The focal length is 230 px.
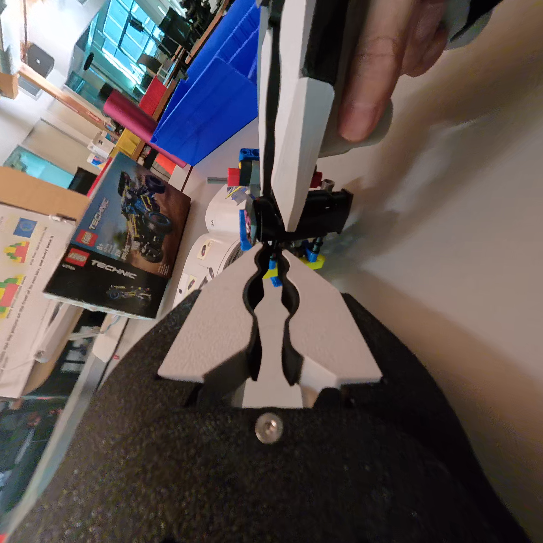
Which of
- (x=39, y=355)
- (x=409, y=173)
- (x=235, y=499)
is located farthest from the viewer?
(x=39, y=355)

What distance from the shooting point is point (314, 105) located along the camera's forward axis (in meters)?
0.088

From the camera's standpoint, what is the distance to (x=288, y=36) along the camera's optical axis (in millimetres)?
91

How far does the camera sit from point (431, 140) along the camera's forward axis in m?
0.164

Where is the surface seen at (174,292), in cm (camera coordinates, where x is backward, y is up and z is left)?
(-36.1, -3.3, 15.3)

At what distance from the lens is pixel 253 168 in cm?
15.8

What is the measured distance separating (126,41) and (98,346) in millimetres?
7404

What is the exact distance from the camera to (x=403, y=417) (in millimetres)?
56

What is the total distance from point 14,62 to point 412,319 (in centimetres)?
713.9

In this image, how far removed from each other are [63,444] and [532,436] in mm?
655

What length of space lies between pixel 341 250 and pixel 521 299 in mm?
101

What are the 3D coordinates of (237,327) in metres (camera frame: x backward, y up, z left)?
(-0.079, -0.020, 0.012)

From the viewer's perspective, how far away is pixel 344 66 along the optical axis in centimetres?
9.3

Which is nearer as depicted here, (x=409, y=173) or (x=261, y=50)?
(x=261, y=50)

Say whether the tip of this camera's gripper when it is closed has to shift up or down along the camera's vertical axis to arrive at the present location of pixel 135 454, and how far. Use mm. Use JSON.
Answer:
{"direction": "down", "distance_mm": 51}

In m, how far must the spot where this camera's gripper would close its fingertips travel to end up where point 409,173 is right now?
0.116

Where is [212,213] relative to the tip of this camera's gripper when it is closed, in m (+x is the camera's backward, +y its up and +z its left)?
(-0.176, 0.070, 0.085)

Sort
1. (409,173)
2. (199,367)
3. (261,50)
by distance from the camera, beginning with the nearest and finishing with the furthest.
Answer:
(199,367), (261,50), (409,173)

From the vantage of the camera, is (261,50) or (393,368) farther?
(261,50)

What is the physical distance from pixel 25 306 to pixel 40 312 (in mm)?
23

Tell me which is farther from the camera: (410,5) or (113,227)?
(113,227)

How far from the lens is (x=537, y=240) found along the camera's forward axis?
0.355 feet

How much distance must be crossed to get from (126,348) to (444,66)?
54.5cm

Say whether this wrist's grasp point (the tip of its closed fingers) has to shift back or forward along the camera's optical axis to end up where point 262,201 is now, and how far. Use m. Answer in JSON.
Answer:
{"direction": "back", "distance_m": 0.026}

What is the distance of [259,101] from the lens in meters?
0.139

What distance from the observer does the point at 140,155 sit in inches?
66.03

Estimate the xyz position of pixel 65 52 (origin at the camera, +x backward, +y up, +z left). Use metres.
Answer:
(-4.746, 4.569, 4.287)
